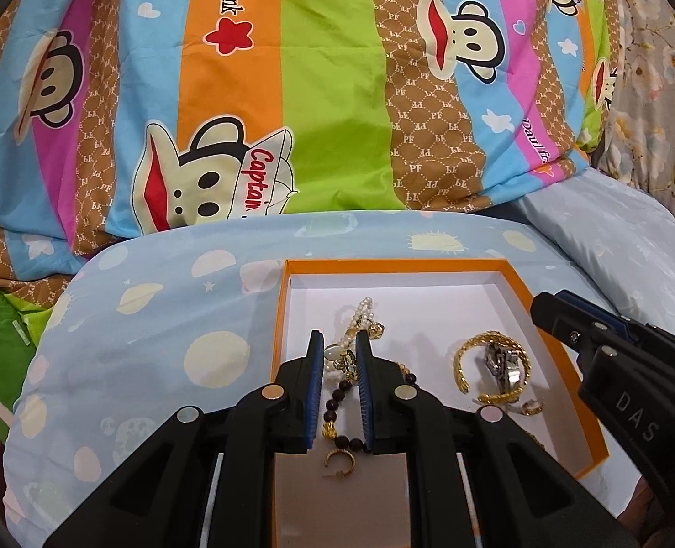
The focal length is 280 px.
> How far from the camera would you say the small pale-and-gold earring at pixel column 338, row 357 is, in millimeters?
184 mm
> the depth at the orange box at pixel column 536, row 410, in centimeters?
14.8 cm
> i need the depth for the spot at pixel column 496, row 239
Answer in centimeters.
32.1 cm
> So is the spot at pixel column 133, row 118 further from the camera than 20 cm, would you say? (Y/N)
Y
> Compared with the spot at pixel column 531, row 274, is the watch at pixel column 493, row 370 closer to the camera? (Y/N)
Y
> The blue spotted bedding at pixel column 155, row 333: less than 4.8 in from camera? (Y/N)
N
